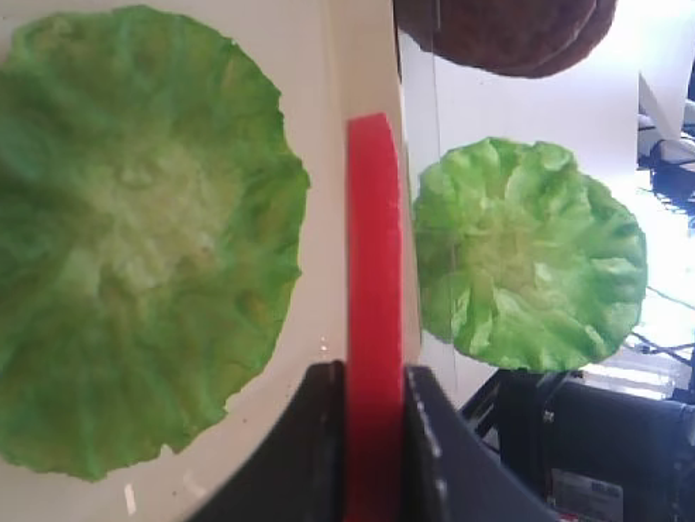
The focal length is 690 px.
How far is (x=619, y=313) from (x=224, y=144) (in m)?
0.200

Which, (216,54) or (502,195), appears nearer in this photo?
(216,54)

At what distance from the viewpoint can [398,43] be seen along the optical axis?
26.6 centimetres

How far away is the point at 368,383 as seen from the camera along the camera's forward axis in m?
0.099

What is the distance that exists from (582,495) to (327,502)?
0.473m

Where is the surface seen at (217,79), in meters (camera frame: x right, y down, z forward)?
(-0.037, -0.052, 0.197)

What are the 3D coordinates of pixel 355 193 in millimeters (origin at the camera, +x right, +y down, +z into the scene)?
(1, -10, 108)

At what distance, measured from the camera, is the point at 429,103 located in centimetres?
28.5

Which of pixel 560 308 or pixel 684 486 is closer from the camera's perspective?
pixel 560 308

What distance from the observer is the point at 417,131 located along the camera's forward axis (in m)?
0.284

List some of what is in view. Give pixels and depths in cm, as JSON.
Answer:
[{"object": "slice", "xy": [375, 336], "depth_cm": 10.0}, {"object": "lettuce", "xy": [109, 223], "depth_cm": 17.5}]

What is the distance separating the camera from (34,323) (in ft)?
0.530

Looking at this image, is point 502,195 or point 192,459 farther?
point 502,195

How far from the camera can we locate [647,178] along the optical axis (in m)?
1.472

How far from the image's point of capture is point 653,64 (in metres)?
0.955

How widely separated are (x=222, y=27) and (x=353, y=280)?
149 mm

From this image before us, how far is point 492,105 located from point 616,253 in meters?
0.140

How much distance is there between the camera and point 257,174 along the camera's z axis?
0.214m
